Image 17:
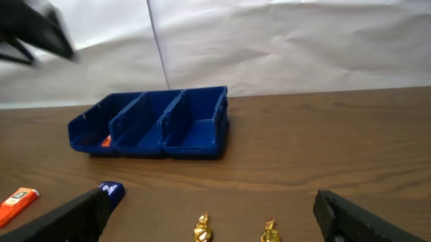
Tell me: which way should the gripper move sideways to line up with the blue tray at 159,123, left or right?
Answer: Left.
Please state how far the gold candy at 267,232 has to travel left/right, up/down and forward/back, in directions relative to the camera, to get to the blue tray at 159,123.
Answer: 0.160 metres left; 0.126 metres up; 0.137 metres forward.
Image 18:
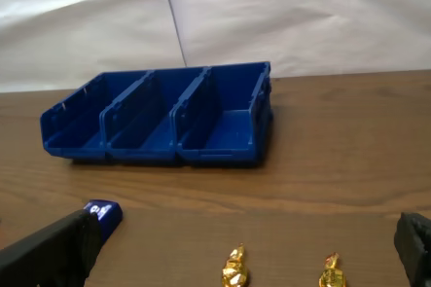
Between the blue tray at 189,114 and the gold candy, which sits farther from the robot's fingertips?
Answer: The blue tray.
